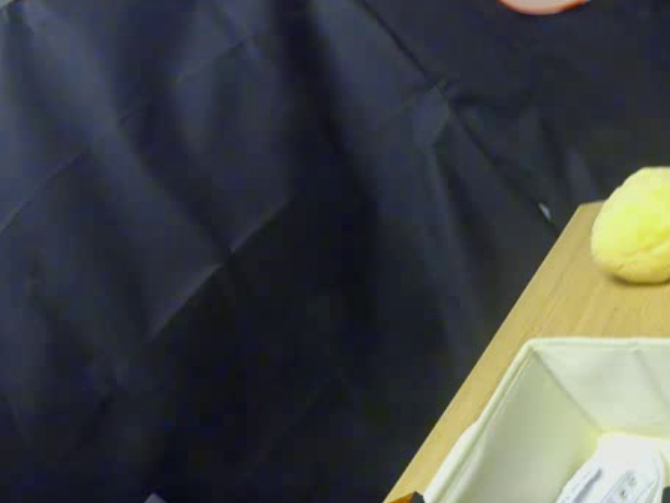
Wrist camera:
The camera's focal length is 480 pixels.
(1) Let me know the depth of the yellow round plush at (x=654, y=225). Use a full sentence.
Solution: The yellow round plush at (x=654, y=225) lies at roughly 0.451m from the camera.
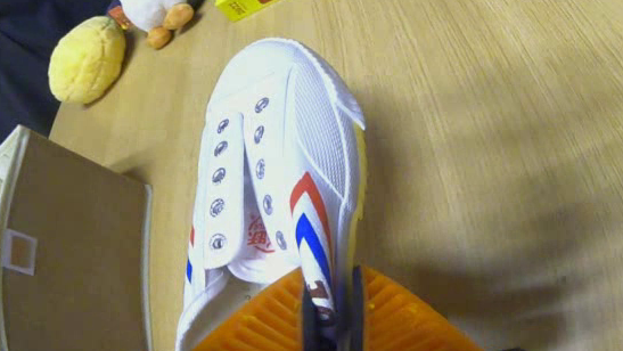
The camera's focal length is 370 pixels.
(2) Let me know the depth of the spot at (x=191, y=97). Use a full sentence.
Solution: The spot at (x=191, y=97) lies at roughly 0.432m from the camera.
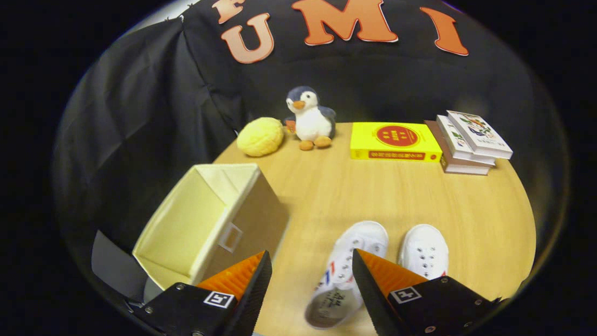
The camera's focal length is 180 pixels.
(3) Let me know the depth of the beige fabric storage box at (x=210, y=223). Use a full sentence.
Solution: The beige fabric storage box at (x=210, y=223) lies at roughly 0.371m from the camera.
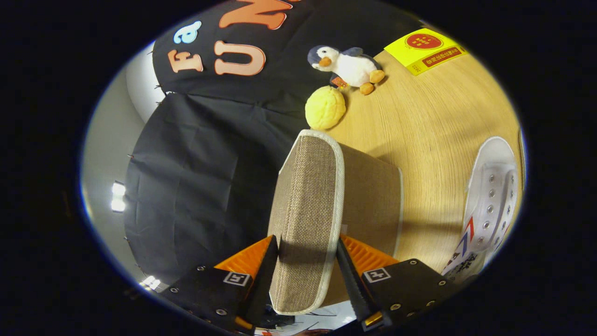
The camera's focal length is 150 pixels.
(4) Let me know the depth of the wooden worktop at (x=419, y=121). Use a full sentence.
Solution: The wooden worktop at (x=419, y=121) lies at roughly 0.216m from the camera.
